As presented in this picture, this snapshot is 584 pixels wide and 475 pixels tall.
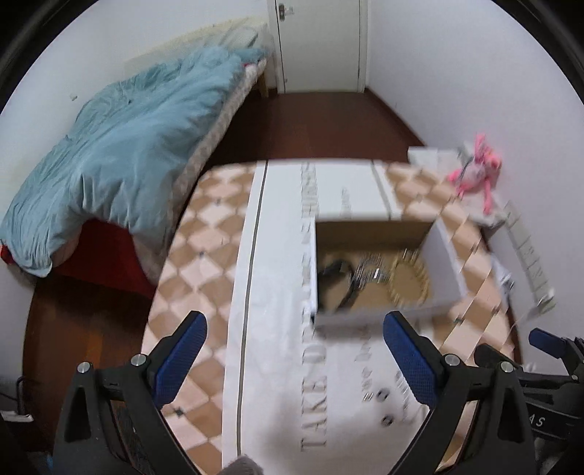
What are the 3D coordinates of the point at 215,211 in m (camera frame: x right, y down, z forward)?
(-0.143, -0.069, 0.390)

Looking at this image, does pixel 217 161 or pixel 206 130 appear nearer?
pixel 206 130

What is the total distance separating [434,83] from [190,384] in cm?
155.6

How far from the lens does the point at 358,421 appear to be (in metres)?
0.195

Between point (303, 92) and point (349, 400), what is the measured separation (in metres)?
2.511

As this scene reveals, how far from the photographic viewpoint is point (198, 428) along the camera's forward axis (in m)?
0.193

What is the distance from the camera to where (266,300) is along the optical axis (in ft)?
0.953

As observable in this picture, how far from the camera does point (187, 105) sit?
1.610 ft

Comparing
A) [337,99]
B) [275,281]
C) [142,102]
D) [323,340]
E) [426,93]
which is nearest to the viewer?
[323,340]

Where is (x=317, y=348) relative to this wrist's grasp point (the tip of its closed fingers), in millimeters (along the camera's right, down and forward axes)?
(29, 86, 121)

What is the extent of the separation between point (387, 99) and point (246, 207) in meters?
1.895

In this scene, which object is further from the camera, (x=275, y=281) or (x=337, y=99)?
(x=337, y=99)

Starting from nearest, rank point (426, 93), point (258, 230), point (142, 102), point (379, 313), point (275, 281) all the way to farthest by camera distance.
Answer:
point (379, 313) → point (275, 281) → point (258, 230) → point (142, 102) → point (426, 93)

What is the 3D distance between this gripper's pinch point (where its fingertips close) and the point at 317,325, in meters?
0.138

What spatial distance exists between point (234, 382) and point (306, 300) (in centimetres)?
14.1

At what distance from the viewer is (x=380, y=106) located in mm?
1670

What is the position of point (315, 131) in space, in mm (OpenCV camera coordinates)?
(151, -803, 1390)

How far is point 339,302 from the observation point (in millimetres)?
281

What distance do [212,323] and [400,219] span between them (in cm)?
28.3

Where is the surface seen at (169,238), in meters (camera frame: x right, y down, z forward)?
(-0.263, -0.022, 0.421)

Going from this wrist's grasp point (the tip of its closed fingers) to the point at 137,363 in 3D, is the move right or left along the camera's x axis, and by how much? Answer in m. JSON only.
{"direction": "left", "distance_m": 0.059}

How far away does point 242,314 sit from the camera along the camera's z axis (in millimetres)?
280

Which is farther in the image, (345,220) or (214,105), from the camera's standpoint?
(214,105)

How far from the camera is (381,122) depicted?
4.861ft

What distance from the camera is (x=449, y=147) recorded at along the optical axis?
890mm

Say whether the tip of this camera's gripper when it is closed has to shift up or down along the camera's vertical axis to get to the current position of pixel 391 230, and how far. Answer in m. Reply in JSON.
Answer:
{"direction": "up", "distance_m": 0.059}

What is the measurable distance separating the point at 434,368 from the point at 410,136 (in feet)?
5.508
